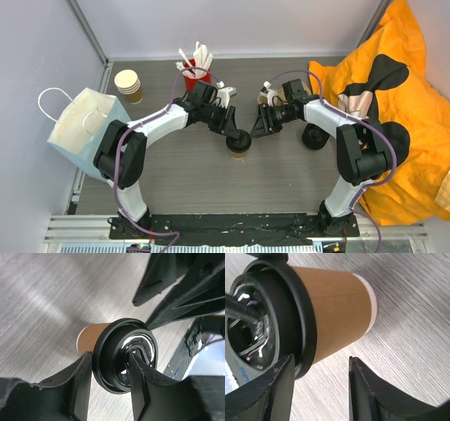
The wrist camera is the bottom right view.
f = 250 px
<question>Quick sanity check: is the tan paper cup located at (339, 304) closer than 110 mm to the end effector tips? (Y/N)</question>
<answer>Y.</answer>
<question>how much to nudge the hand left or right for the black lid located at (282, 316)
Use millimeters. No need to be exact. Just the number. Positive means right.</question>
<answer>-21</answer>
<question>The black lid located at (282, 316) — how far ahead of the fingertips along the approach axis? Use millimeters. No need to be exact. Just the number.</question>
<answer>16</answer>
